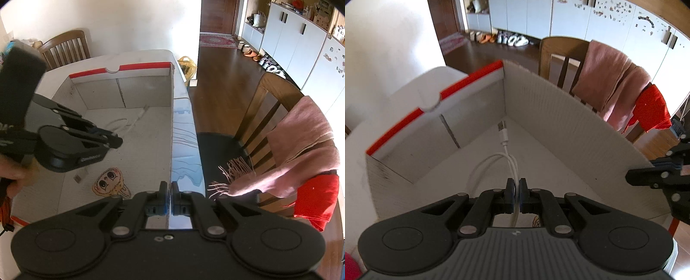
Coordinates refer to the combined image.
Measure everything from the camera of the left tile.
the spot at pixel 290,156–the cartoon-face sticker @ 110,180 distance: 0.440 metres
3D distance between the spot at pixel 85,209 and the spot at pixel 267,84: 0.547 metres
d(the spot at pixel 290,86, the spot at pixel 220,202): 0.477 metres
